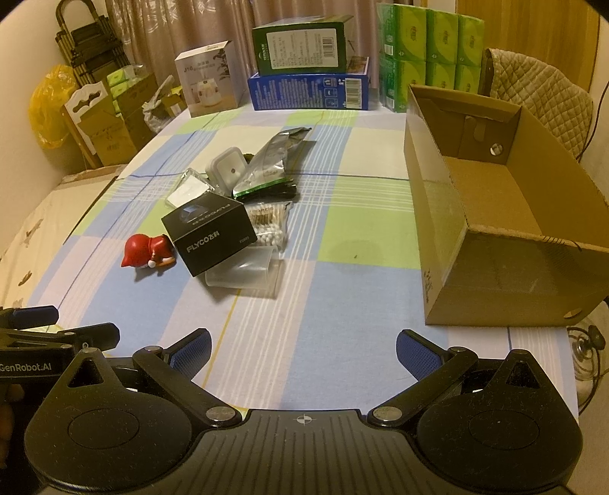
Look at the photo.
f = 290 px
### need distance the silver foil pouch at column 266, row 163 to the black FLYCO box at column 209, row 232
~163 millimetres

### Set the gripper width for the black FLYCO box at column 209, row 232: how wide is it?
~79 millimetres

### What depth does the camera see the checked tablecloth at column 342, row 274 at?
~310 millimetres

